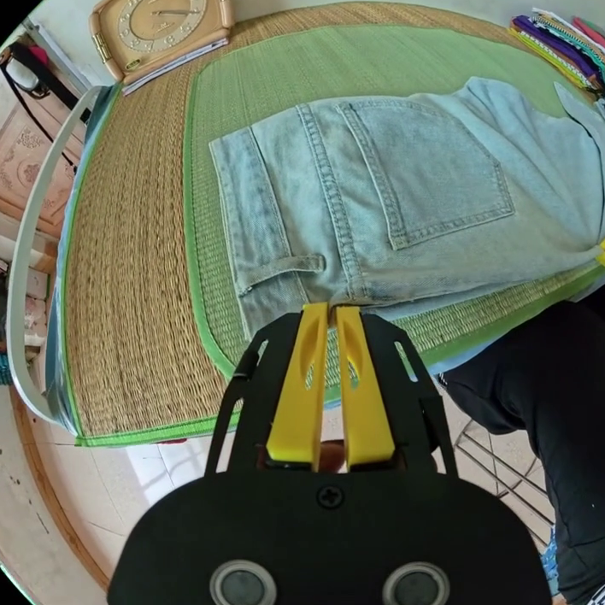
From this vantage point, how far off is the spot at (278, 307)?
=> Roughly 24.8 cm.
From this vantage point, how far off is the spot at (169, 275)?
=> Roughly 30.9 cm.
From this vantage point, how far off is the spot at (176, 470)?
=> Roughly 101.3 cm.
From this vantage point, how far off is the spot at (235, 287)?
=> Roughly 26.7 cm.
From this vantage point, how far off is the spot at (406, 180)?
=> Roughly 25.4 cm.
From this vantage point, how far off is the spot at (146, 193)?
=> Roughly 35.5 cm.
